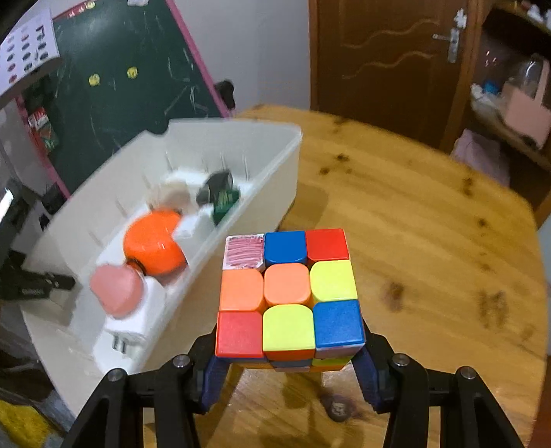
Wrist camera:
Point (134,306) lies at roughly 17.3 cm from the camera.
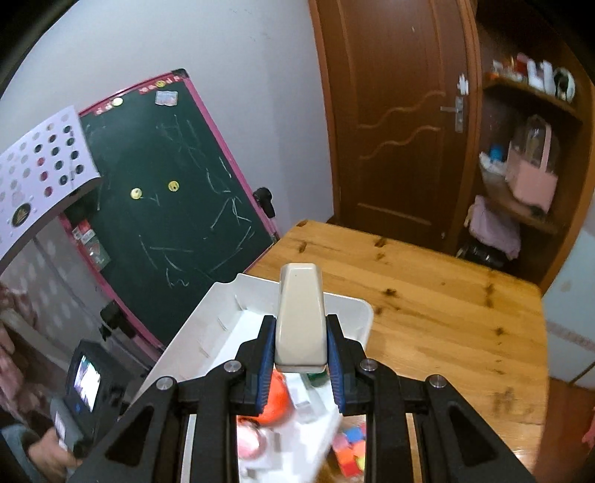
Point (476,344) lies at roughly 28.3 cm from the camera.
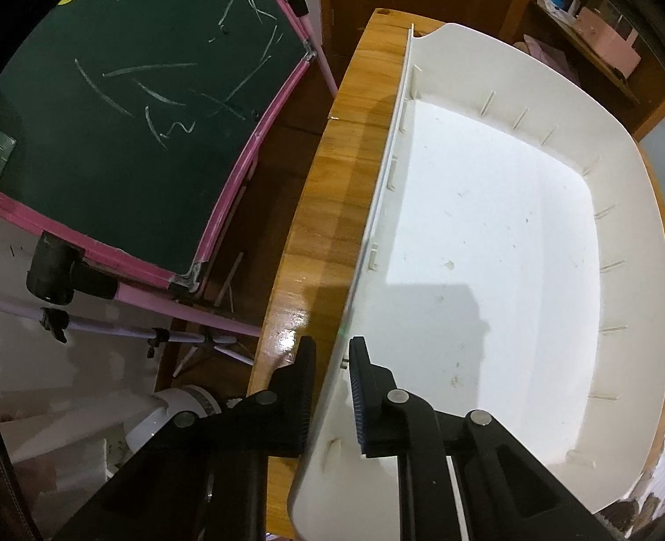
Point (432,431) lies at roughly 6.1 cm from the camera.
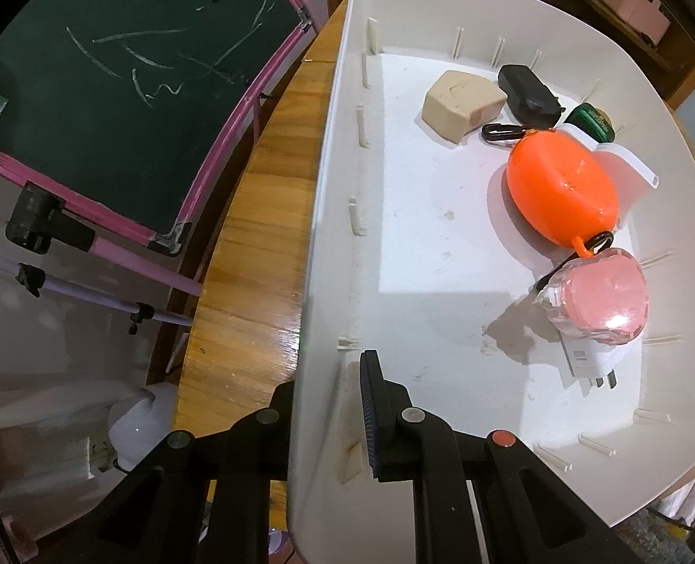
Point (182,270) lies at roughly 74.7 cm from the camera.
